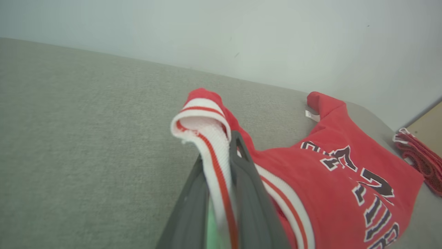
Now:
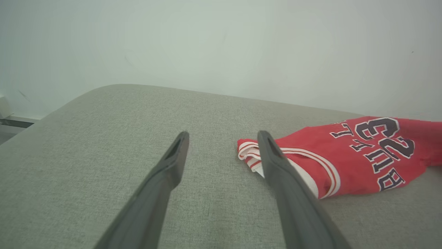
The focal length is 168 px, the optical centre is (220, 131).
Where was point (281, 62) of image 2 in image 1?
[225, 17]
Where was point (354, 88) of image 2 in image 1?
[305, 61]
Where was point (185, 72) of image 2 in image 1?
[78, 17]
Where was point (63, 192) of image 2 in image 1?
out of view
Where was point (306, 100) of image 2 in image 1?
[253, 71]
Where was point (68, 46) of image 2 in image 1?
out of view
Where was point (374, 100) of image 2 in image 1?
[321, 77]
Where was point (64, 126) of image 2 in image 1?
out of view
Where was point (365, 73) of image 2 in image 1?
[318, 45]
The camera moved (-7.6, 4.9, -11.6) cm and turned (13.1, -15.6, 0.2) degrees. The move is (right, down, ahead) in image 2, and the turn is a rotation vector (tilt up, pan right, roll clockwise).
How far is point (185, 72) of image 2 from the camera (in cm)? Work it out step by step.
In image 1: (78, 17)
Lens distortion: too large to triangulate
Depth ≈ 58.0 cm
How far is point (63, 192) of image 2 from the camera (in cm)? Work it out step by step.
In image 1: out of view, so can't triangulate
Depth ≈ 17.7 cm
